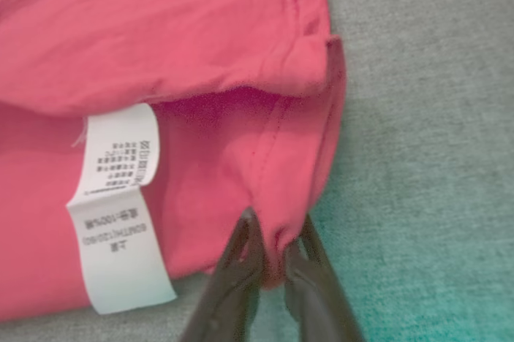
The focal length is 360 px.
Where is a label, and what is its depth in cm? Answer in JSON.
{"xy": [119, 208], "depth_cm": 10.1}
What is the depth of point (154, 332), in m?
0.103
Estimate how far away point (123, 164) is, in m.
0.108
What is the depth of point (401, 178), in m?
0.104
